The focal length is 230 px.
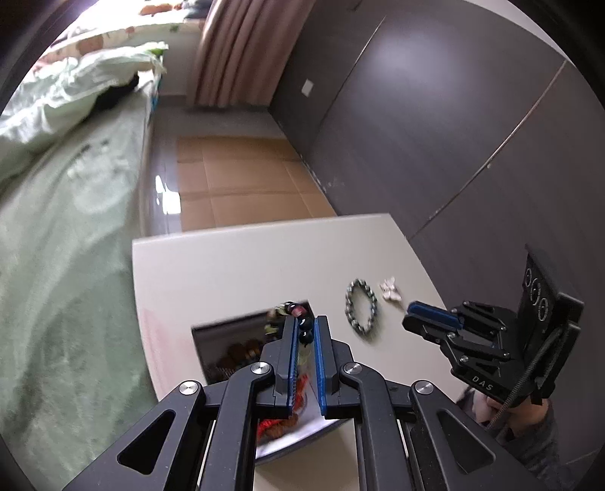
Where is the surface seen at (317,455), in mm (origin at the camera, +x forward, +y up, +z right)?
(175, -194, 13)

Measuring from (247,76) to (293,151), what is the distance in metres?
0.636

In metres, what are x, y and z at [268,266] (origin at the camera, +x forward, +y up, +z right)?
(0.276, -0.004, -0.042)

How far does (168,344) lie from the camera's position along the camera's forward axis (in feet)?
0.603

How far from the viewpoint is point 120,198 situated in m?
0.249

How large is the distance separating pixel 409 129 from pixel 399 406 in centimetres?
86.0

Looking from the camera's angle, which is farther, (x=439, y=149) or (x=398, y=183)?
(x=398, y=183)

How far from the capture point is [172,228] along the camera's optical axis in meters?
0.727

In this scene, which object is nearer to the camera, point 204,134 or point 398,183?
point 398,183

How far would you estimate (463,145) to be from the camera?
517 mm

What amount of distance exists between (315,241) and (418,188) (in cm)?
57.2

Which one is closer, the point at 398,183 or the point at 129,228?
the point at 129,228

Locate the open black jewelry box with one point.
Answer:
(219, 340)

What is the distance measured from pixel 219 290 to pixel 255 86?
60.80 inches

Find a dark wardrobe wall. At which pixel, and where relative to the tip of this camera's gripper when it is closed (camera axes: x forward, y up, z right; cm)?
[435, 132], offset (45.2, 46.0, 43.0)

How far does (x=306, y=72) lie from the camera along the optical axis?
3.346 ft

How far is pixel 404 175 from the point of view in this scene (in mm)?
730

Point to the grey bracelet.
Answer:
(361, 311)

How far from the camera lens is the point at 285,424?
17.4 cm

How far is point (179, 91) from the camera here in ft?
3.429
